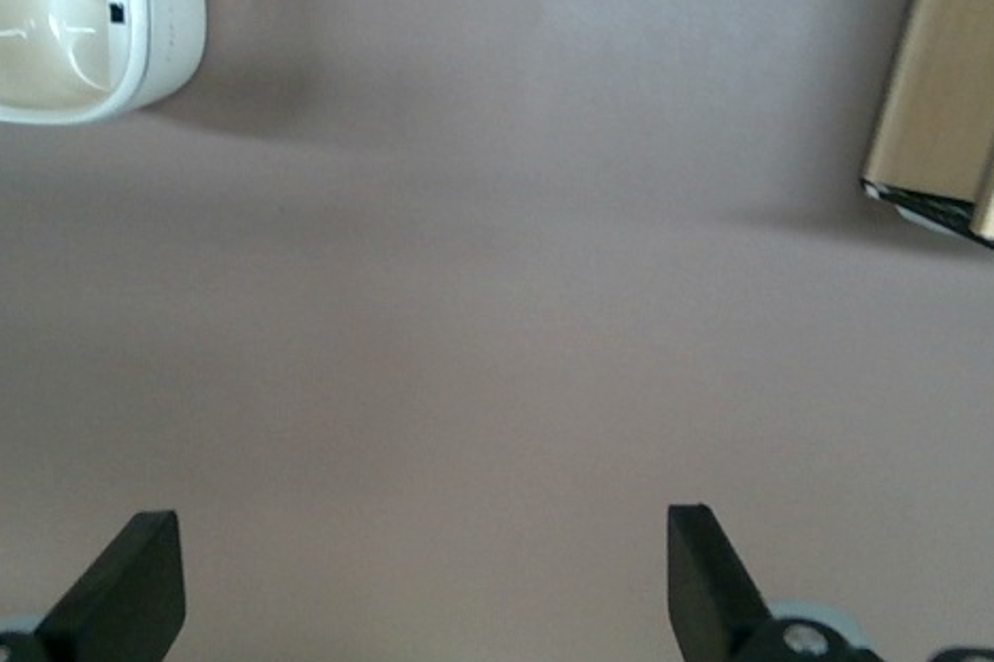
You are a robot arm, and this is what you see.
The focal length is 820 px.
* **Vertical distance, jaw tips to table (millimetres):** 459
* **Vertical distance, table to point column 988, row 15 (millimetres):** 23
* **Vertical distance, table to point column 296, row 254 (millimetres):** 0
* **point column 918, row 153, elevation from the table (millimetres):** 20
